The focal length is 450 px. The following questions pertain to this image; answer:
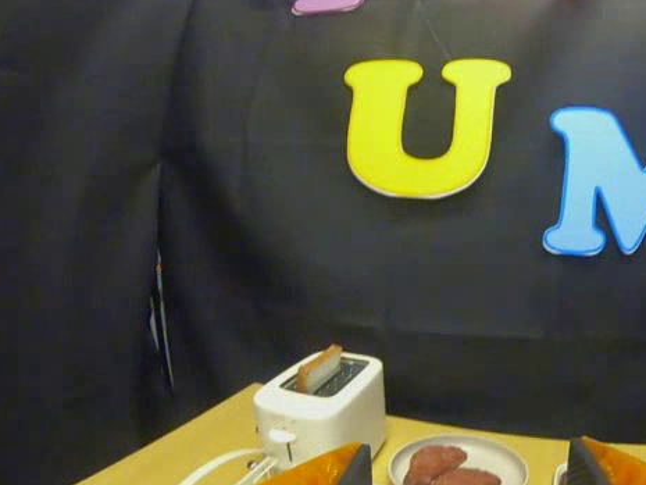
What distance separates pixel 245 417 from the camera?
774 millimetres

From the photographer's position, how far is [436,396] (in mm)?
824

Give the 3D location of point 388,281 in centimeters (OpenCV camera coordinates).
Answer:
(12.5, 8.6, 86.9)

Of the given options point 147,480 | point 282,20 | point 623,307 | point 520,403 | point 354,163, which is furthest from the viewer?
point 282,20

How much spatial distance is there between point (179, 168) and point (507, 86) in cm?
75.6

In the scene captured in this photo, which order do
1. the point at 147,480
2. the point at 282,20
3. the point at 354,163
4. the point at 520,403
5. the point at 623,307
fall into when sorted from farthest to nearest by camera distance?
the point at 282,20, the point at 354,163, the point at 520,403, the point at 623,307, the point at 147,480

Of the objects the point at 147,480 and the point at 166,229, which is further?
the point at 166,229

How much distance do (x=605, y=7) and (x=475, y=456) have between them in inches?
40.10

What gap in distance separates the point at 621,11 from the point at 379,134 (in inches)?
23.48

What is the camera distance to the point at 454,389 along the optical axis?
2.655 ft

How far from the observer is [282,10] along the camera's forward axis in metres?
1.01

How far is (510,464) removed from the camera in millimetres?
550

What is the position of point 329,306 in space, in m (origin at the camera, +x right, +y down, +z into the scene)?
(0.011, 0.147, 0.920)

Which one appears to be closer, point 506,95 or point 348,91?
point 506,95

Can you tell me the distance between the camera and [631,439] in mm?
655

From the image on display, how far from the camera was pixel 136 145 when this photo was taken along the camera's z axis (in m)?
1.00

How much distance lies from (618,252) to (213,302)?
876 millimetres

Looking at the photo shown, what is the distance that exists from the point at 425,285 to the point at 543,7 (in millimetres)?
712

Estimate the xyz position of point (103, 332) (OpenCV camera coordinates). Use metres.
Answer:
(-0.523, 0.215, 0.948)

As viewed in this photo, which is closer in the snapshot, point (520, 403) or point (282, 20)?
point (520, 403)

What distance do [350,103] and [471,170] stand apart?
0.31 meters

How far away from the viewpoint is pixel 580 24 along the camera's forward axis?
72.0 centimetres

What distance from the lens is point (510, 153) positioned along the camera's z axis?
2.556 feet
